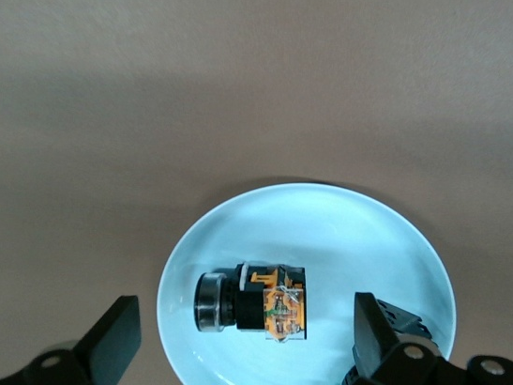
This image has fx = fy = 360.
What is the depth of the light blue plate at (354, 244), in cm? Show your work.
Real span ≈ 17.6 cm
Edge pixels: (160, 284), (450, 284)
Apparent span = 450 - 160 = 290 px
Distance from the camera = focal length * real span / apparent span = 360 * 17.6 / 290 = 21.8 cm
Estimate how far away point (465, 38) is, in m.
0.199
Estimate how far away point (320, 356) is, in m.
0.247
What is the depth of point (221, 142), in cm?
22.5
